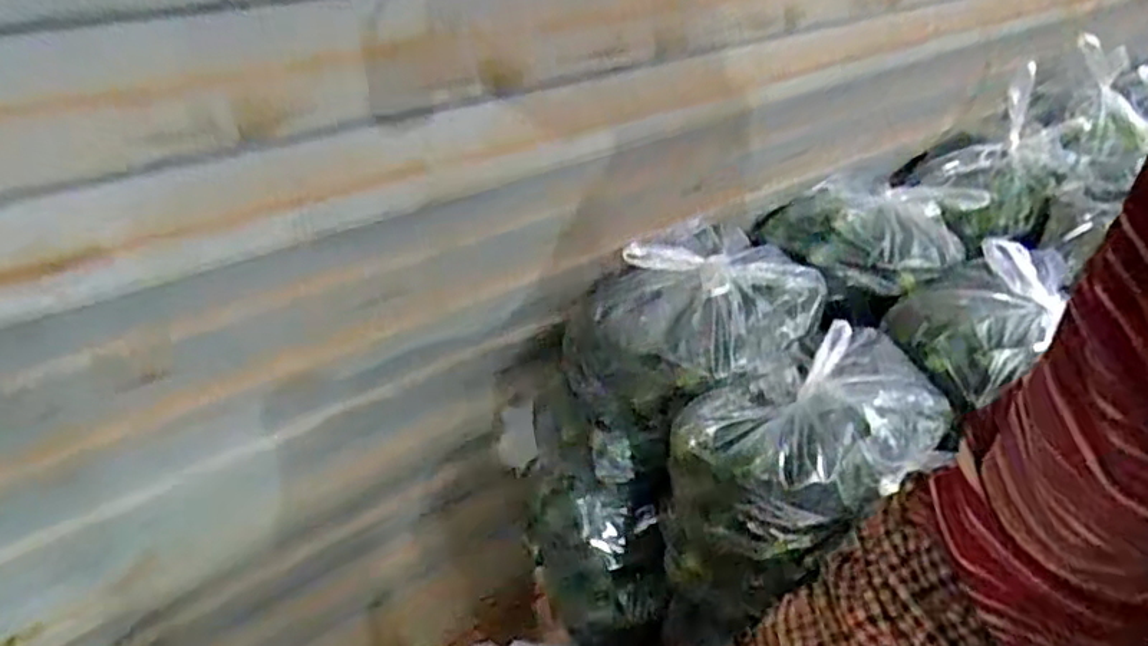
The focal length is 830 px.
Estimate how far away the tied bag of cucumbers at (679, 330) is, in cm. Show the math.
Endpoints: (570, 384), (822, 275)
Actual size ≈ 33.3 cm
Size in the image = √((822 - 570)² + (384 - 275)²) = 275 px
Depth = focal length × actual size / size in the image = 830 × 33.3 / 275 = 100.5 cm
